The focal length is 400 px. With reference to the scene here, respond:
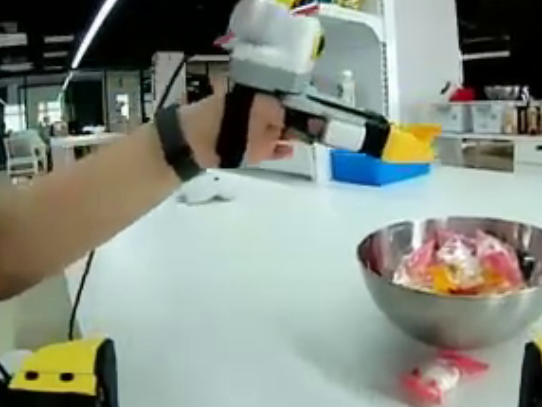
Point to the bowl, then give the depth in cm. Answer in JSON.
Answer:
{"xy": [465, 309], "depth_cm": 24.9}

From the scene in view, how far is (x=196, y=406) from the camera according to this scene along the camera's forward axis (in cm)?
28.5

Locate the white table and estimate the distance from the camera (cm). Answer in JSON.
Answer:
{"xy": [252, 362], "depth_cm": 34.2}

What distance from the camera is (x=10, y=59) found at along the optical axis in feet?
18.958

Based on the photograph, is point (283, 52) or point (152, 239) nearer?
point (283, 52)

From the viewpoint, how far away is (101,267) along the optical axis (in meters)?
0.581

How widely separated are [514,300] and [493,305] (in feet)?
0.052

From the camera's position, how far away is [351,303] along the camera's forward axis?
1.437 ft

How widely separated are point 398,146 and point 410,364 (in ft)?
0.617

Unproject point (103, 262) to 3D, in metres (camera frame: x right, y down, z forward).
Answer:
(-0.271, 0.100, 0.604)

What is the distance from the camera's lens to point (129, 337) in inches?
15.16

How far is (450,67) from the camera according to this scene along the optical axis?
3268mm

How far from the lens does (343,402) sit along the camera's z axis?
279mm

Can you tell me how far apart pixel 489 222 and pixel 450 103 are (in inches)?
104.39

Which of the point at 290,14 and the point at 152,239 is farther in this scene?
the point at 152,239

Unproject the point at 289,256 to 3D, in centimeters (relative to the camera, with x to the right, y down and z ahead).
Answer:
(2.7, 8.0, 60.0)

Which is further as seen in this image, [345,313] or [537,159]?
[537,159]

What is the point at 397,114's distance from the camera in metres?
1.337

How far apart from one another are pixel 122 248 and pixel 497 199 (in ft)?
2.574
